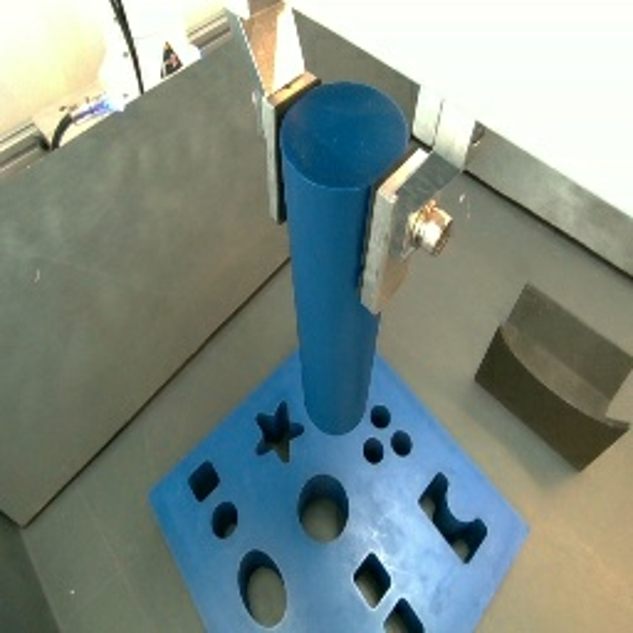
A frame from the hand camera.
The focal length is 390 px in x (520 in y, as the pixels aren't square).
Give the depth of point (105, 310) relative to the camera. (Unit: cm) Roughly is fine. approximately 39 cm
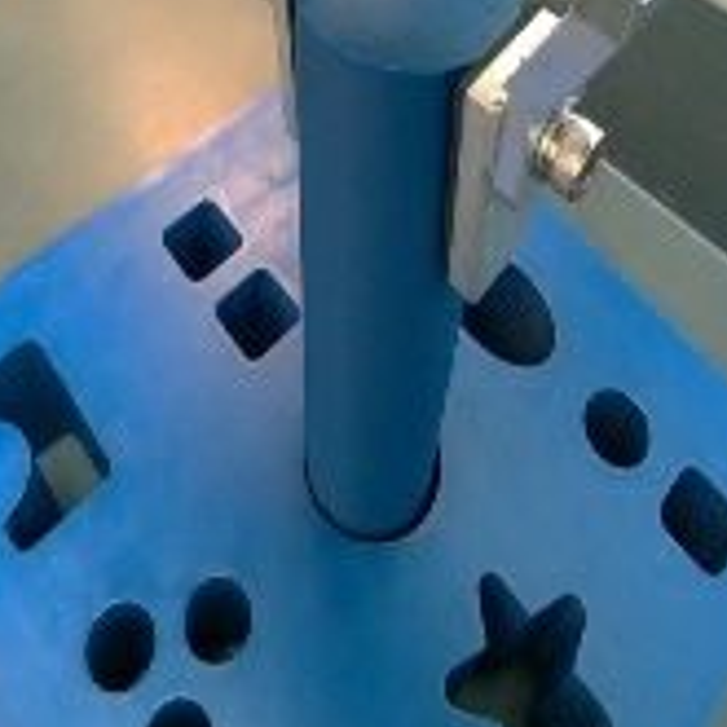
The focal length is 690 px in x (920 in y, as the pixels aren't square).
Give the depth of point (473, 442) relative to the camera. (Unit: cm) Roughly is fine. approximately 22 cm
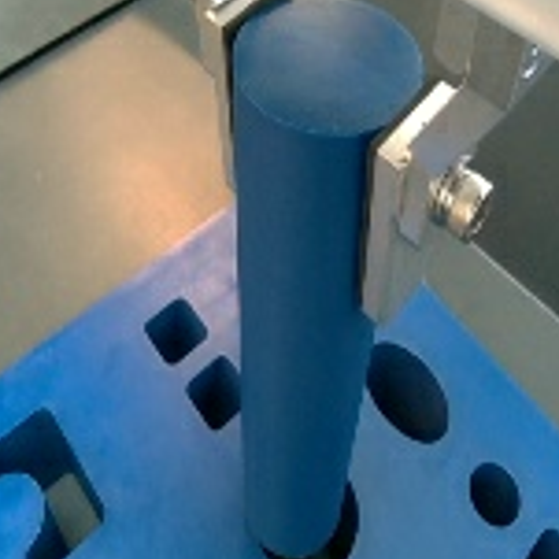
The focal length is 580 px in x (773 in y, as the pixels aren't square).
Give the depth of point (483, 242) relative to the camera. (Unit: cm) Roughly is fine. approximately 38 cm
